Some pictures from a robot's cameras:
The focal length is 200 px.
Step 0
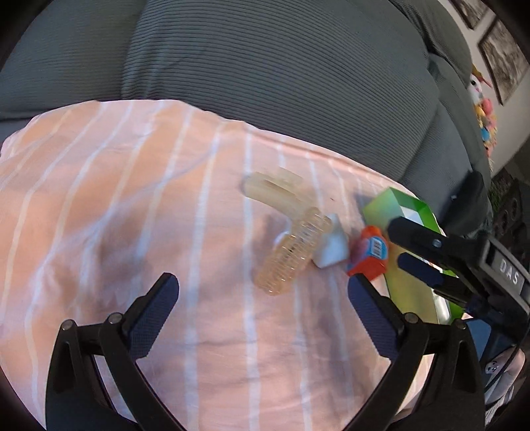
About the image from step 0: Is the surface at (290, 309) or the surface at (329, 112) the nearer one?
The surface at (290, 309).
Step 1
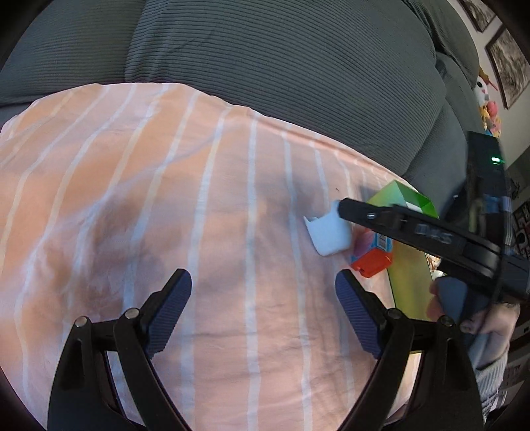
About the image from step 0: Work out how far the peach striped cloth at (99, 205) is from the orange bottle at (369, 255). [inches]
Approx. 11.7 inches.
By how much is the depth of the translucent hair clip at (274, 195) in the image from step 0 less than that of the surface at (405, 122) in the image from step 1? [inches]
2.3 inches.
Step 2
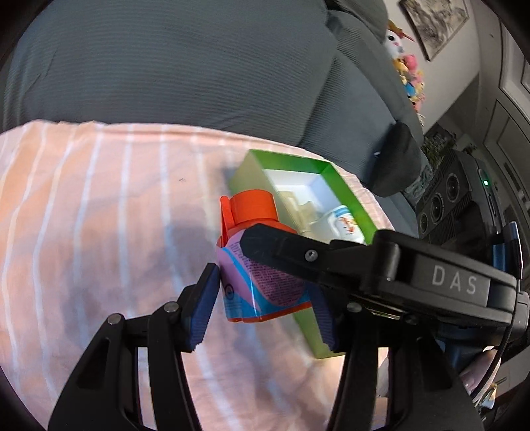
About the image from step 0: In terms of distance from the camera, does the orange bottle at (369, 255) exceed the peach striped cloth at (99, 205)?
Yes.
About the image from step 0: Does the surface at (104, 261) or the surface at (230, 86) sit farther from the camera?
The surface at (230, 86).
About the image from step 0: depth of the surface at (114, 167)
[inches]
Approx. 6.8 inches.
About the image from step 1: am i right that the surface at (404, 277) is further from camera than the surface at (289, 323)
Yes.
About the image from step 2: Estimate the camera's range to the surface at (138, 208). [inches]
Approx. 7.8 inches.
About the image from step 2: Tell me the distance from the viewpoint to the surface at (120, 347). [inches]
Approx. 1.9 inches.
